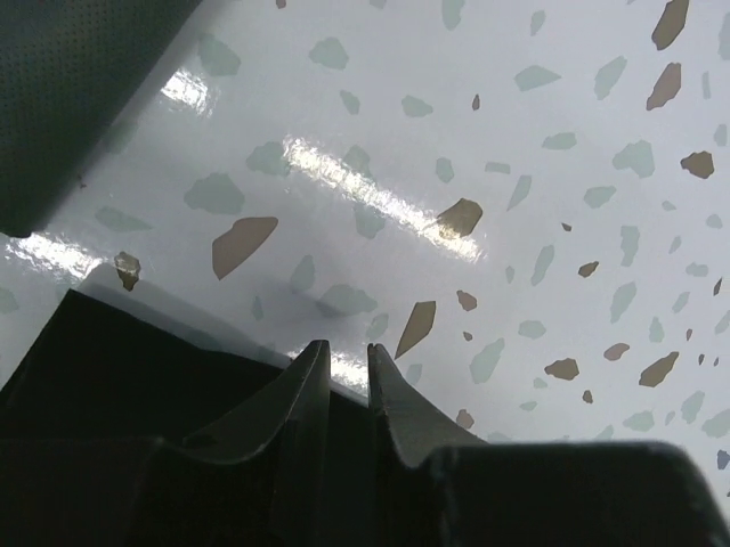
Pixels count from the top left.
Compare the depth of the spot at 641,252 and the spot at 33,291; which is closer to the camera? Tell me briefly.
The spot at 33,291 sits closer.
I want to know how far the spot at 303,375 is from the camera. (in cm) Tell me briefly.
Around 10.8 centimetres.
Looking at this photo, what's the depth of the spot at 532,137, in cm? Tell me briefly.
Depth: 16.6 centimetres.
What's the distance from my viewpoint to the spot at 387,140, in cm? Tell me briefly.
Roughly 15.2 centimetres from the viewpoint.
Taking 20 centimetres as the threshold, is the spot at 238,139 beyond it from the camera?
no
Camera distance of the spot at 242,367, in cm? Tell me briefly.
About 15.8 centimetres from the camera.
